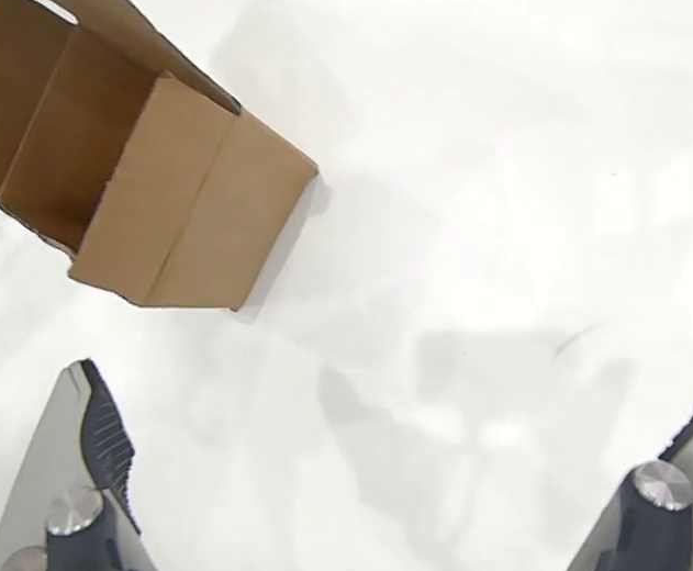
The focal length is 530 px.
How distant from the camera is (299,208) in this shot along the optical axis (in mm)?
269

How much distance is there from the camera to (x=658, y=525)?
0.232ft

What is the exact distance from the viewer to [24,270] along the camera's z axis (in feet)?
1.038

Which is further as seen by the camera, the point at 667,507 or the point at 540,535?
the point at 540,535

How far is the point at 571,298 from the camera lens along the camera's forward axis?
232 mm

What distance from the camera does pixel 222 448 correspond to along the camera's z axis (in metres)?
0.279

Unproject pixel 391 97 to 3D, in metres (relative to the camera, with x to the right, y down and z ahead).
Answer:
(0.021, -0.091, 0.258)

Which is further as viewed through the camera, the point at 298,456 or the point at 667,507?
the point at 298,456

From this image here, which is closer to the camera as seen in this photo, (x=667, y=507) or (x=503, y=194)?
(x=667, y=507)

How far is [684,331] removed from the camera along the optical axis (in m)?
0.218

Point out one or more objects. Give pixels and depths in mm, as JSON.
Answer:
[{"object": "carton", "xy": [145, 166], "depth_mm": 186}]

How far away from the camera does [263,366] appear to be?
0.273 metres

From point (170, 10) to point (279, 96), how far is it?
8.0 centimetres

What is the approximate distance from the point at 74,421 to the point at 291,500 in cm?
18.6

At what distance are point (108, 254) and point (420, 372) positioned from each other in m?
0.141

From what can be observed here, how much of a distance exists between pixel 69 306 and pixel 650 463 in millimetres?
308

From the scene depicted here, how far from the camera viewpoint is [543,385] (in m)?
0.234

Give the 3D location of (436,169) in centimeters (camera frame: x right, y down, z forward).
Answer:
(4.1, -5.6, 25.1)
